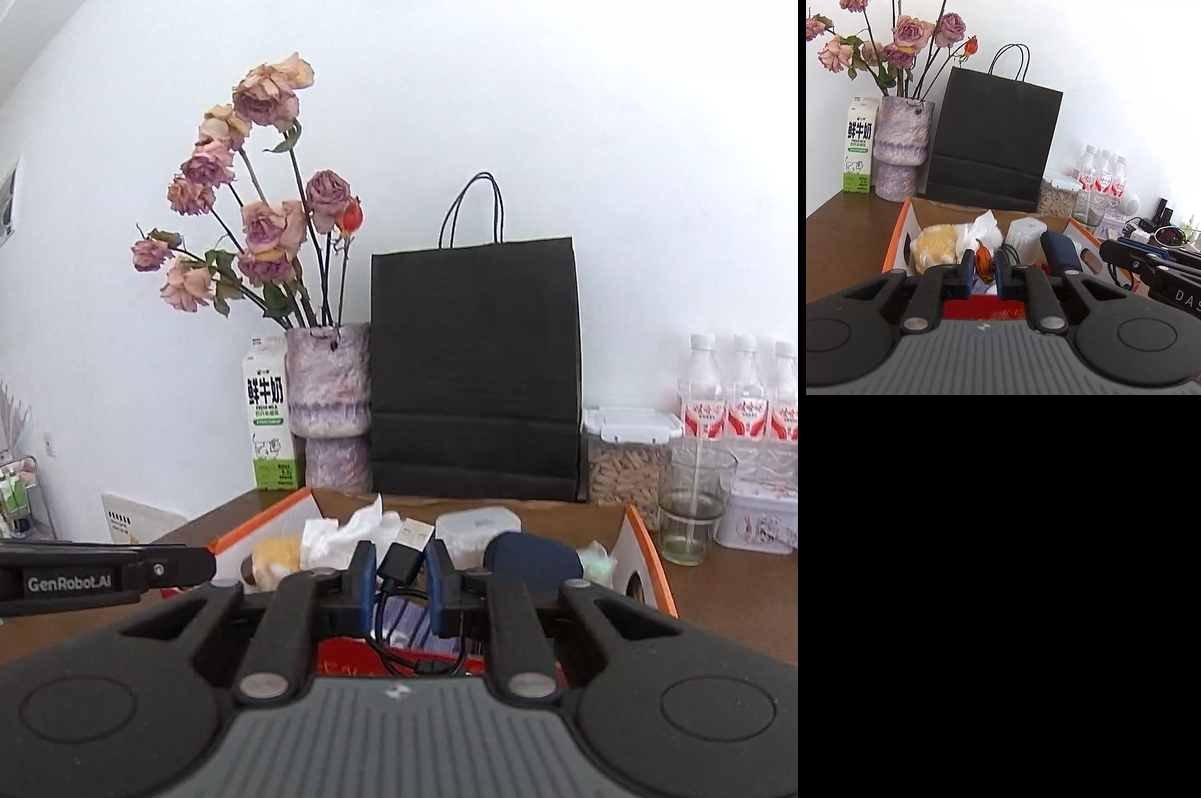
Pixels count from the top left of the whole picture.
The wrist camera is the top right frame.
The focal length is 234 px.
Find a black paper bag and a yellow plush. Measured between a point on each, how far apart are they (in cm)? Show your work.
Black paper bag: pixel (993, 139), depth ≈ 49.6 cm
Yellow plush: pixel (934, 248), depth ≈ 26.6 cm
Offset across the image ≈ 20.3 cm
Depth offset = 49.6 - 26.6 = 23.0 cm
Straight-line distance = √(offset across the image² + depth offset²) = √(20.3² + 23.0²) = 30.7 cm
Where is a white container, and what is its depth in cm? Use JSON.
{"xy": [1026, 236], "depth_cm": 33.8}
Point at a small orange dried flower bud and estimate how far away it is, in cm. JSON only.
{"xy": [984, 264], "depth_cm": 13.8}
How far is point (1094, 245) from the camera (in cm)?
37.8
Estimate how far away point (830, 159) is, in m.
0.58
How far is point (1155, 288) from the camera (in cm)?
10.3
